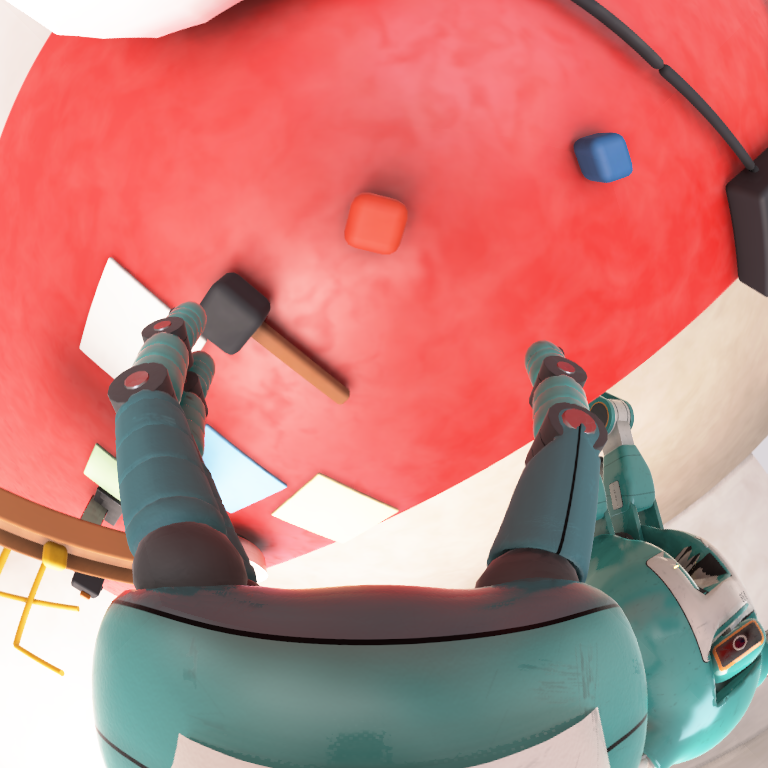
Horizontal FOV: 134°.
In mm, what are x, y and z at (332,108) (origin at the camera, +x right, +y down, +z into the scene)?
(-33, -175, 155)

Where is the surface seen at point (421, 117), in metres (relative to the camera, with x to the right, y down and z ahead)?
(0.024, -0.170, 0.160)

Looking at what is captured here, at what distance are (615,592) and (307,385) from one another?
1.858 ft

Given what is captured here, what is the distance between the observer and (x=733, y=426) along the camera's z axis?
5.110 feet

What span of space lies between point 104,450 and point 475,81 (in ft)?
1.806

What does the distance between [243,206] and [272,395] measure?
16.3 cm

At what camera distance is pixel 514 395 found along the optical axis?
295 millimetres

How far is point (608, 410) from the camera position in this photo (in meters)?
0.696

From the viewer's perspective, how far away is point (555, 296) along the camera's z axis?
0.237 meters

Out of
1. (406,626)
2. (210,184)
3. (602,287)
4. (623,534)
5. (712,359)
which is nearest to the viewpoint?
(406,626)

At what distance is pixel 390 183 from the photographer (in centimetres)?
18.7

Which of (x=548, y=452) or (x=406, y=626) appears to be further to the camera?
(x=548, y=452)

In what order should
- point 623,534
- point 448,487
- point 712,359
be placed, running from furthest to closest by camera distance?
point 712,359, point 623,534, point 448,487

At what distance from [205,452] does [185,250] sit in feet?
0.709

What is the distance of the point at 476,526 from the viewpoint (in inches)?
71.38

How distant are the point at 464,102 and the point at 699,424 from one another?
249.6 centimetres

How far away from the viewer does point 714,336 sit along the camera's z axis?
1076mm

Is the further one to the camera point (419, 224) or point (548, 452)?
point (419, 224)

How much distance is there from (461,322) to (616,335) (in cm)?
16.4

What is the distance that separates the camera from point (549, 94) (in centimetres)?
14.3

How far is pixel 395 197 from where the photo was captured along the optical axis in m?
0.193

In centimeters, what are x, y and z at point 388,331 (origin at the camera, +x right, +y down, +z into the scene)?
(0.3, -4.1, 25.2)

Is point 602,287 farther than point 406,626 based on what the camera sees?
Yes
